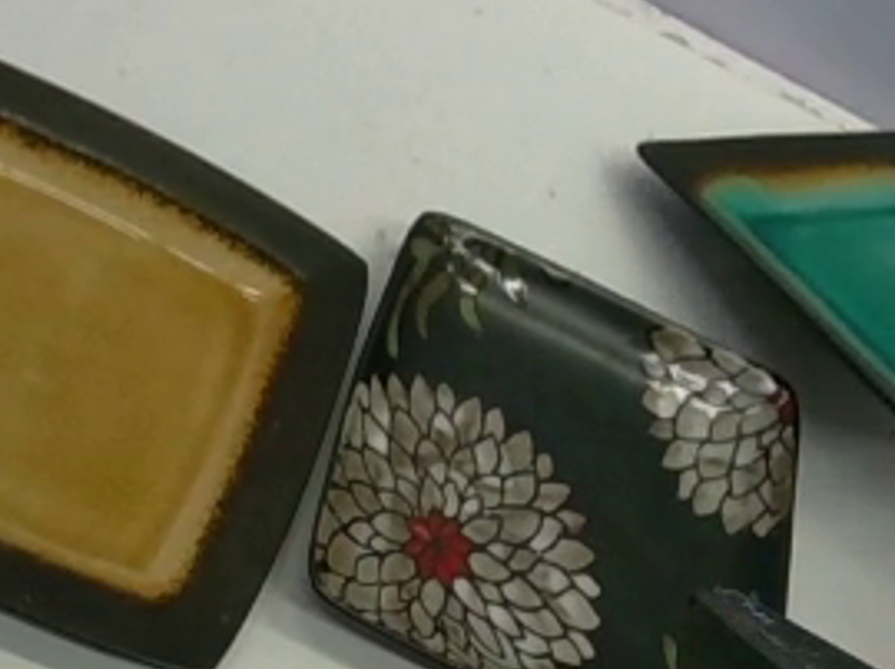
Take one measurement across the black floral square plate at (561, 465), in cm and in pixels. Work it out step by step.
Actual size ≈ 18.9 cm
Edges: (347, 401), (783, 587)
Size in pixels = √((783 - 347)² + (587 - 401)²) = 474 px
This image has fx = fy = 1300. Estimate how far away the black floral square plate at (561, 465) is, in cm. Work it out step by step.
Depth = focal length · actual size / size in pixels = 1300 · 18.9 / 474 = 51.8 cm
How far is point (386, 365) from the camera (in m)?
0.488
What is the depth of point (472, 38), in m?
0.614
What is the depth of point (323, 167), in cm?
54.4
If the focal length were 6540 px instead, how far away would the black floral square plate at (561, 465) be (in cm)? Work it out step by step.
Depth = focal length · actual size / size in pixels = 6540 · 18.9 / 474 = 260.8 cm
